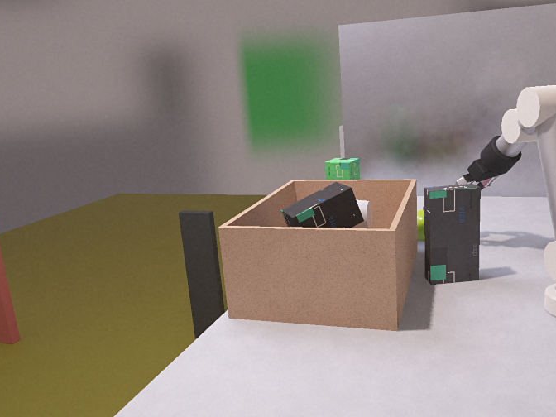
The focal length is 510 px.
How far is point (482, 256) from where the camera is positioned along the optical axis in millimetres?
1101

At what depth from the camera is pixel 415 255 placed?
113.0 centimetres

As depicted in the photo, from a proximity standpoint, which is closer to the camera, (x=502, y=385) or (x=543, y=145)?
(x=502, y=385)

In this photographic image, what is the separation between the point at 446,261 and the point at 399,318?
0.20 meters

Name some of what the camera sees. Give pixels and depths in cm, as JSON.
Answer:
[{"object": "box", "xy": [452, 233], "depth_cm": 95.1}]

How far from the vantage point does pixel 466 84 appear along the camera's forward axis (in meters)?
1.55

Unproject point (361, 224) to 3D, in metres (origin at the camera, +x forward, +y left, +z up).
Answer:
(0.984, -0.165, -0.032)

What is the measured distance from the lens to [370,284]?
31.80 inches

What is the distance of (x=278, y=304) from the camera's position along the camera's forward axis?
2.869 ft

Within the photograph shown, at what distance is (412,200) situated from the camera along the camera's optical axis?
1043 millimetres

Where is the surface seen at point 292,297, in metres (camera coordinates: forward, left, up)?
(0.862, -0.025, -0.151)

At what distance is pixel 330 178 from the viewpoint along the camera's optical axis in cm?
127.0

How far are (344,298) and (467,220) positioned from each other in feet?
1.00

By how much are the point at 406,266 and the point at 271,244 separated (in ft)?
0.90

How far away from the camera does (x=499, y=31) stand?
4.848ft

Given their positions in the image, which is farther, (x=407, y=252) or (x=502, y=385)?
(x=407, y=252)

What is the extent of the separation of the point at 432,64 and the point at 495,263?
0.77 meters
